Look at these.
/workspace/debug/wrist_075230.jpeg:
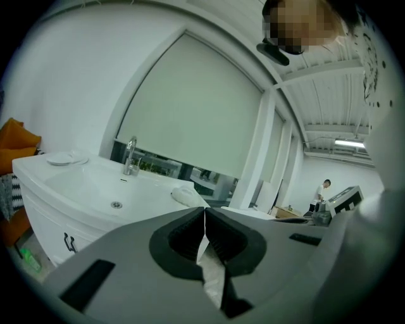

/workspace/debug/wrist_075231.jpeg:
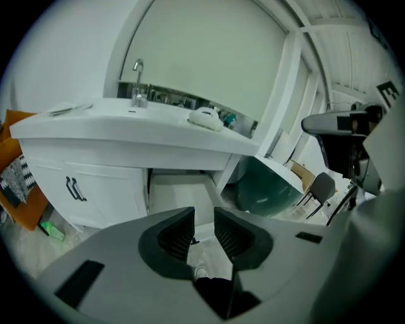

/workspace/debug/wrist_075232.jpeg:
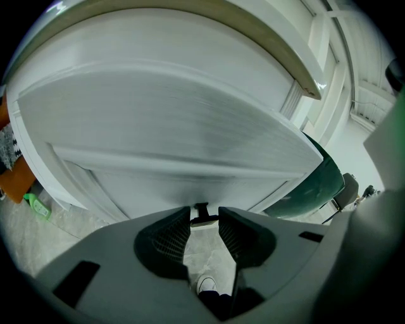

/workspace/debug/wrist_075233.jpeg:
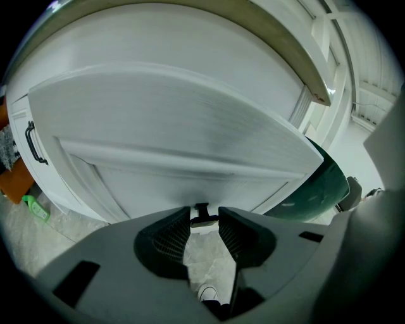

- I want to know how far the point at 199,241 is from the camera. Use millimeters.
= 453
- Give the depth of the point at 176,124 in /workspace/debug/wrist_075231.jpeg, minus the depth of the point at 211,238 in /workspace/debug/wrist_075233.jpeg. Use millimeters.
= -295
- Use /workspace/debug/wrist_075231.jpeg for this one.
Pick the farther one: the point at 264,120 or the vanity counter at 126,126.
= point at 264,120
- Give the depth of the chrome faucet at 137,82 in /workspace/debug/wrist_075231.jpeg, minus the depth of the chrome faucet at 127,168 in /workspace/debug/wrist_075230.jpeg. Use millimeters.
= -152
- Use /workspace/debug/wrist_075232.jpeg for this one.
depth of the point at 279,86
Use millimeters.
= 116
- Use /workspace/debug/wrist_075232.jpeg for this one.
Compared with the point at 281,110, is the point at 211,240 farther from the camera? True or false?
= True
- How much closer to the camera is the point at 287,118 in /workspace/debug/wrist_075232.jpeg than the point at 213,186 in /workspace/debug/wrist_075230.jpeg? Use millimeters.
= 1694
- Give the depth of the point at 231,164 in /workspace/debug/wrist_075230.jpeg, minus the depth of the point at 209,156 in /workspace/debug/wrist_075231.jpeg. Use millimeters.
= 914
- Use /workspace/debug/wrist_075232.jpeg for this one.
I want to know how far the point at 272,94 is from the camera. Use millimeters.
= 127
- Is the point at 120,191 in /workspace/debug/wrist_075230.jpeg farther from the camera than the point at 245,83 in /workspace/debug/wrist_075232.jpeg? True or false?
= True
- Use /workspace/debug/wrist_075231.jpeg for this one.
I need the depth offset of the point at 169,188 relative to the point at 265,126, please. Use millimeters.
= -723
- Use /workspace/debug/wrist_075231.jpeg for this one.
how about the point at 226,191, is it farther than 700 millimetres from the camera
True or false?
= True
